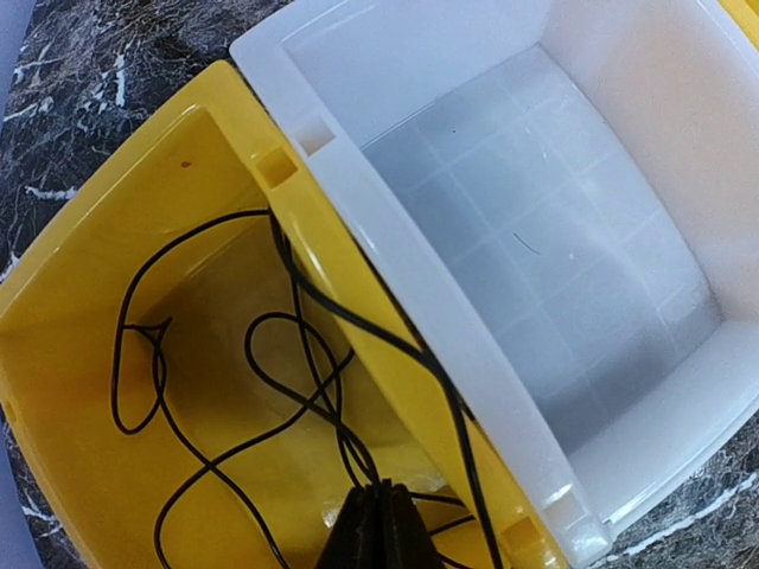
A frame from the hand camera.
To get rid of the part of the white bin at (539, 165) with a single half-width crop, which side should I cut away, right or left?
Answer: Right
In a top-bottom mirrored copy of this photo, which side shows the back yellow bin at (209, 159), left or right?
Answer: Left
